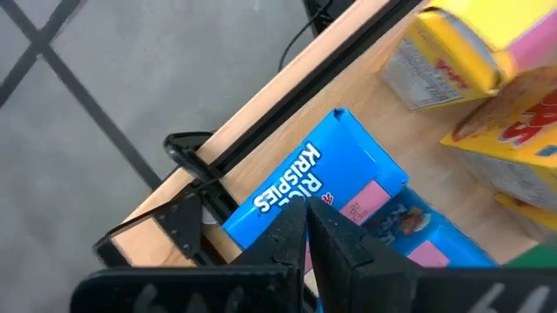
Estimate the distance from the camera to pixel (179, 186). Reply in plain English.

The distance from the camera to pixel (179, 186) is 30.4 cm.

depth from camera for pixel (354, 84)
Reply in plain English.

In camera coordinates, pixel (354, 84) has a depth of 21.7 cm.

Camera-to-pixel (91, 209) range? Reply in plain English.

Measured from the camera, pixel (91, 209) is 139.0 cm away.

How far is pixel (521, 41) from me, looking through this camera? Reply in plain English.

Along the camera's viewing axis, pixel (521, 41) is 8.8 cm out.

If I'm looking through this camera, how far away is pixel (418, 114)? Reply in plain English.

From where the picture was taken, pixel (418, 114) is about 21.1 cm away.

